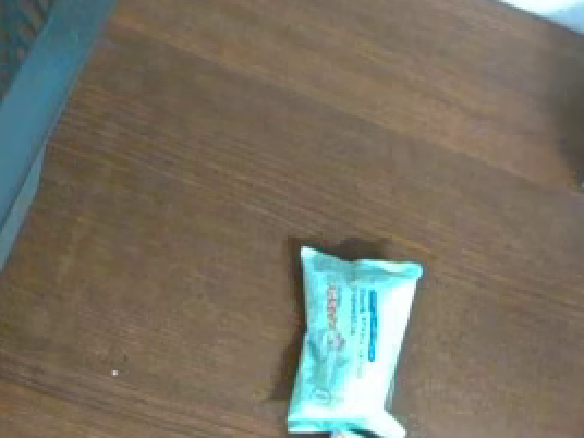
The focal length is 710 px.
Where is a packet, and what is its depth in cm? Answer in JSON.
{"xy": [360, 293], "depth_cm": 49.0}
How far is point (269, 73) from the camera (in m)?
0.544
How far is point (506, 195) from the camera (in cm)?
55.8
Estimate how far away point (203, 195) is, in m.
0.513
